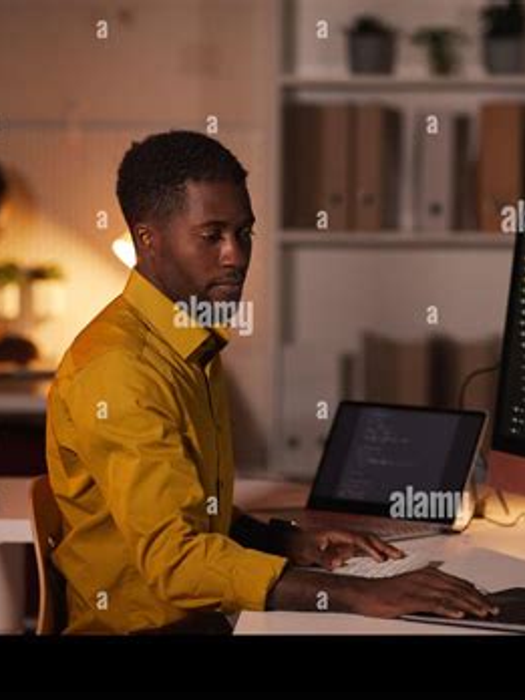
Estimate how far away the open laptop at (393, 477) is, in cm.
264.5
